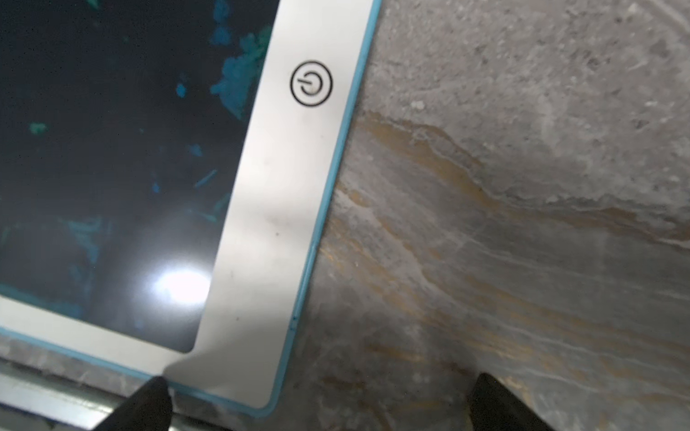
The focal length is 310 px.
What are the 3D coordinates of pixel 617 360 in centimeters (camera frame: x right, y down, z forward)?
(8.6, 4.3, 10.2)

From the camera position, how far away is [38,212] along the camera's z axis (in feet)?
0.302

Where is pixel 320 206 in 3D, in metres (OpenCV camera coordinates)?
(-0.008, -0.003, 0.098)

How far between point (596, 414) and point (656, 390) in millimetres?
20

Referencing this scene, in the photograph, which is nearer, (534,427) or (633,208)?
(534,427)

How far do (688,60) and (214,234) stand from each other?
15.9cm

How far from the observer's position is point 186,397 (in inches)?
3.79

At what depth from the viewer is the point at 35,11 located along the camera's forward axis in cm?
9.2

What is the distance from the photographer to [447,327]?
0.329 ft

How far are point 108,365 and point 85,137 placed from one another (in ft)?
0.229

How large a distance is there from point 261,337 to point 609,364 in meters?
0.111

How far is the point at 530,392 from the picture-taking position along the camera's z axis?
0.330 feet

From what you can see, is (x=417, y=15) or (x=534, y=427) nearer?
(x=534, y=427)

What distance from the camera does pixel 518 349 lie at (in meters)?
0.101

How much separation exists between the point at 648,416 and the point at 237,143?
6.04 inches

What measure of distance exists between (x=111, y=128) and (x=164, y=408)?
0.267 ft

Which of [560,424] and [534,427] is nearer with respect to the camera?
[534,427]

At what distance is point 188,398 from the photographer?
9.7 cm

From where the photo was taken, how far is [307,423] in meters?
0.098

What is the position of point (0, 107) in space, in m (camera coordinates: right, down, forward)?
(-0.111, -0.033, 0.092)

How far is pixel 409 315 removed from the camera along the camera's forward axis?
0.328 ft
